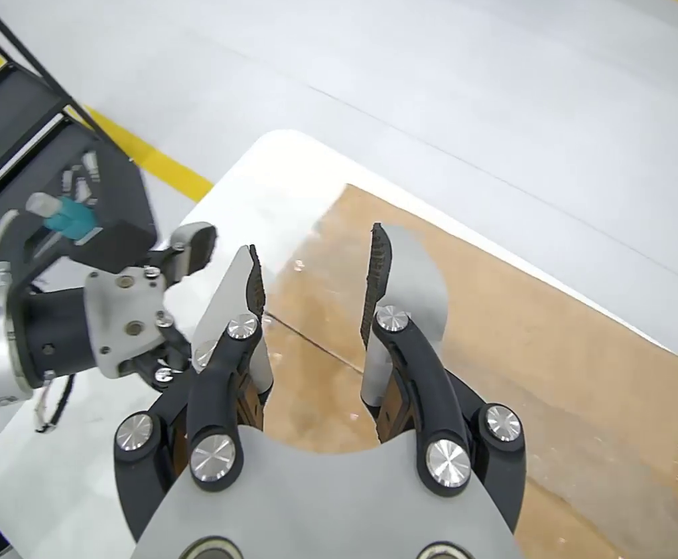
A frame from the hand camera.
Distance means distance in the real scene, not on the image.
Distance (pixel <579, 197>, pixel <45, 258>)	1.402 meters
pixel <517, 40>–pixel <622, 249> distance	1.042 meters
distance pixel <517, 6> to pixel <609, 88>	0.617 meters
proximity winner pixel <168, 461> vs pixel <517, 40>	pixel <168, 461>
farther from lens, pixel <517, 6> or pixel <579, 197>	pixel <517, 6>
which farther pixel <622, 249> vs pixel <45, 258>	pixel <622, 249>
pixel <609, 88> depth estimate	1.219 meters
